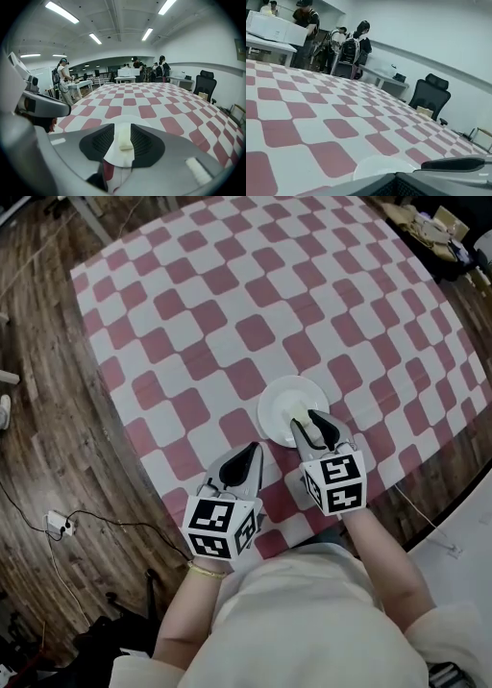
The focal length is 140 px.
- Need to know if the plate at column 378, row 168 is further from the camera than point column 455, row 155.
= No.
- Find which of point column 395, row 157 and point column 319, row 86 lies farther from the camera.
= point column 319, row 86
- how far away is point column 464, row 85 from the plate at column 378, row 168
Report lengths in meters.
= 2.803
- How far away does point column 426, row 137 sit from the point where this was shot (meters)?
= 0.494
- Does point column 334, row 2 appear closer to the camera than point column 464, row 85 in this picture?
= No.
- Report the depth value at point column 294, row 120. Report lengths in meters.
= 0.302
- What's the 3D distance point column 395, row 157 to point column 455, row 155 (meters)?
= 0.267
